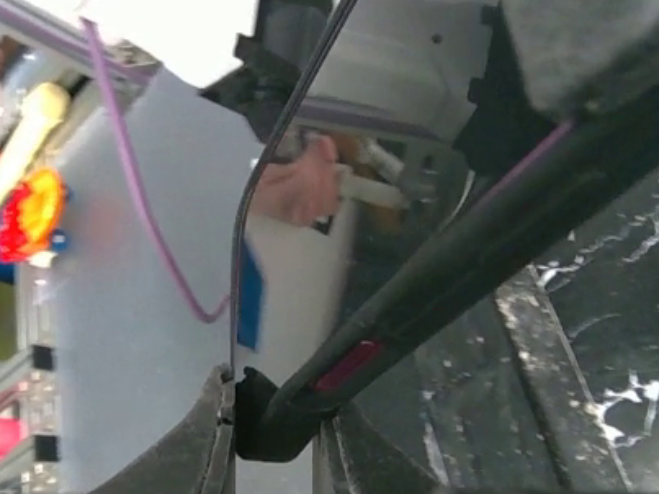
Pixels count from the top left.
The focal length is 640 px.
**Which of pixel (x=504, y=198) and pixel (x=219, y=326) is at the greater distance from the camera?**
pixel (x=219, y=326)

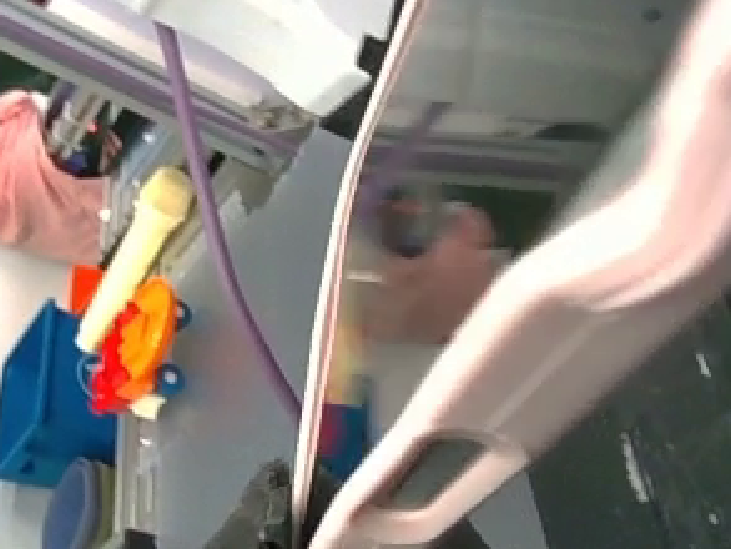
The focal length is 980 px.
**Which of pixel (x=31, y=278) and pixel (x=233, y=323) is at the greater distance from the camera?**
pixel (x=31, y=278)

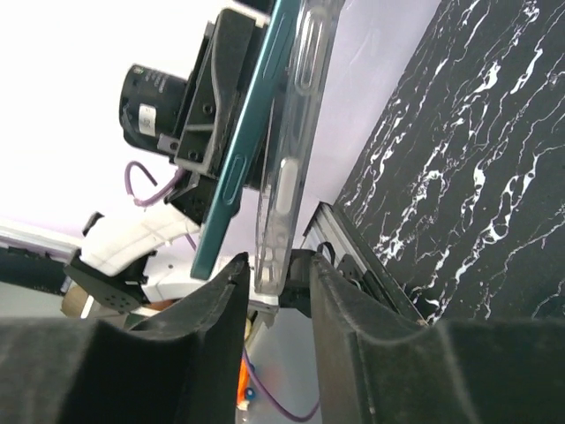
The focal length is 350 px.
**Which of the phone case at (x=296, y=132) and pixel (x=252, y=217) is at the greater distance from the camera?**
pixel (x=252, y=217)

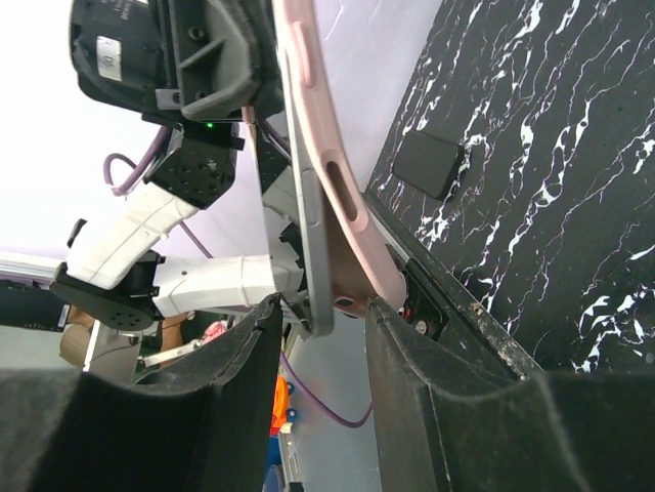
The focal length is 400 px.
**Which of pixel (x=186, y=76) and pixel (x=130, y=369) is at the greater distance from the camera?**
pixel (x=130, y=369)

